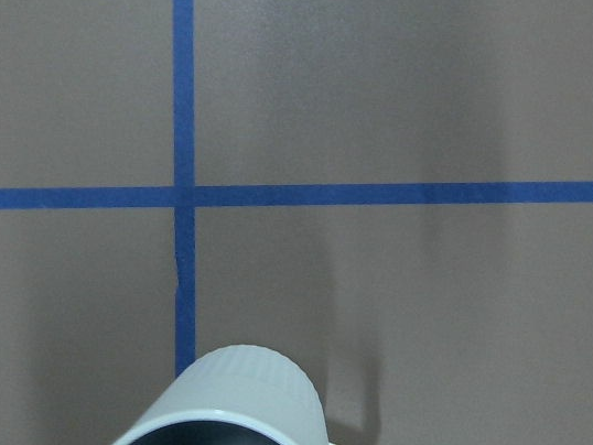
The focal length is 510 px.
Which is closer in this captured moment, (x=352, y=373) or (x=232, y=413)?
(x=232, y=413)

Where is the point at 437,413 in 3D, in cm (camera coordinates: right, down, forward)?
(6.8, 9.3, 24.6)

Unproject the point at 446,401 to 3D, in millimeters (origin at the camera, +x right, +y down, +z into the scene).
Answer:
(73, 87, 246)

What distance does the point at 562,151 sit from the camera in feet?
0.803

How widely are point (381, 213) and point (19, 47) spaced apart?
7.67 inches

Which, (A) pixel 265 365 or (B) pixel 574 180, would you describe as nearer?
(A) pixel 265 365

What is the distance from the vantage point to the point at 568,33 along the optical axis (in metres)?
0.245

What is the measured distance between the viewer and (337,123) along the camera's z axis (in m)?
0.247

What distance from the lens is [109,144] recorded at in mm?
249

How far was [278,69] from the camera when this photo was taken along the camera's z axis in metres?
0.248

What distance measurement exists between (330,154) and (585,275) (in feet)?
0.445

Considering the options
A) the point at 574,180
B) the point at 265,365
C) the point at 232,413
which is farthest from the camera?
the point at 574,180

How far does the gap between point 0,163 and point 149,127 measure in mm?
76

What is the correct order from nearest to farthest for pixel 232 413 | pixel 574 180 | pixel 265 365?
pixel 232 413
pixel 265 365
pixel 574 180

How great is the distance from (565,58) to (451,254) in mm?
108

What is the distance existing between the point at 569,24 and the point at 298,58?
0.130m

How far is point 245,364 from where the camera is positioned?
0.691 feet

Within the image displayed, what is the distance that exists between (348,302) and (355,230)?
35 millimetres

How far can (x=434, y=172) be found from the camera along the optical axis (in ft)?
0.807

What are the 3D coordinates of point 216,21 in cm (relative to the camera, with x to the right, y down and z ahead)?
(-3.9, -9.7, 24.8)

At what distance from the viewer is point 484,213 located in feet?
0.806

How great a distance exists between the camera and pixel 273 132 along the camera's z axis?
0.248 metres

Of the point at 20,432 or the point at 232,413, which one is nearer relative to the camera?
the point at 232,413
